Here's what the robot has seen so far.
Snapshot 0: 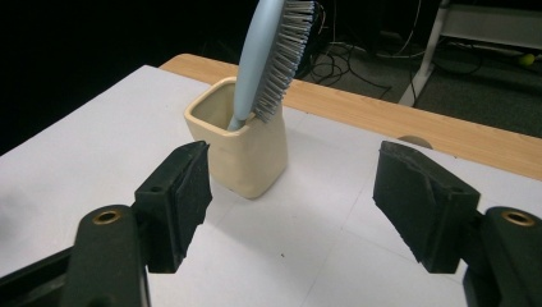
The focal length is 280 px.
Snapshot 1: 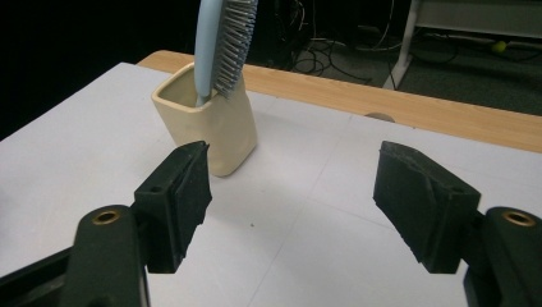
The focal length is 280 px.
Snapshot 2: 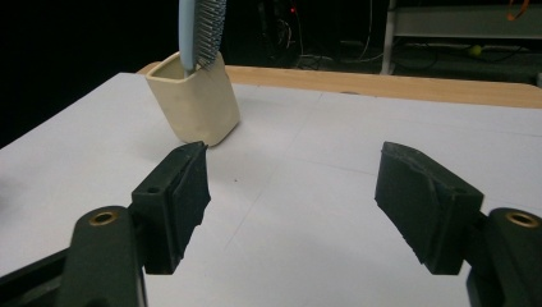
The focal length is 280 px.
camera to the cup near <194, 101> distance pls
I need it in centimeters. 33.2
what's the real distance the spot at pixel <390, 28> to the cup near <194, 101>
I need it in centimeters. 147.3
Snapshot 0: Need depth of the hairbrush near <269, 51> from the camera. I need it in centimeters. 19.3
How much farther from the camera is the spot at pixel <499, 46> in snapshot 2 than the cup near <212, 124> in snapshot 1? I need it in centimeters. 136.0
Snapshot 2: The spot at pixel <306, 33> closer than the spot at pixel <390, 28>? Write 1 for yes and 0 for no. 0
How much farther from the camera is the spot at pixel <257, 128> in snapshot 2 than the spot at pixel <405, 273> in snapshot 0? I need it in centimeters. 15.2
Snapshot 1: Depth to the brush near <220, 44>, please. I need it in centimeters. 22.3
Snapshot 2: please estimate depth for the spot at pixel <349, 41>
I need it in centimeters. 199.1
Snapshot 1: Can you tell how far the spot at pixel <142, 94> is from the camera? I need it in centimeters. 50.8
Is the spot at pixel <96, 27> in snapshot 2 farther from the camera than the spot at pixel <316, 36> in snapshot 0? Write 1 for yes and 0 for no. 0
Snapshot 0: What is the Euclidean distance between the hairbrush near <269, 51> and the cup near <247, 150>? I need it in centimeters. 9.9
